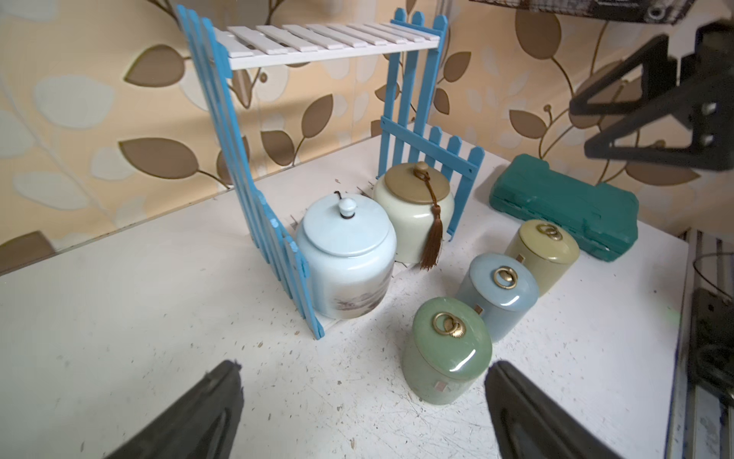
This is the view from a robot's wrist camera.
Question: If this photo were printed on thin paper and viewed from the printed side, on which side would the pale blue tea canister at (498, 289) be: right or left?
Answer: right

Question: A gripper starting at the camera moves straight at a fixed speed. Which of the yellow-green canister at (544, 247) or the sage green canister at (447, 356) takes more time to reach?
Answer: the yellow-green canister

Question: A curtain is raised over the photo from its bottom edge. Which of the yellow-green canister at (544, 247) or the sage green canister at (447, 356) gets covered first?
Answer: the sage green canister

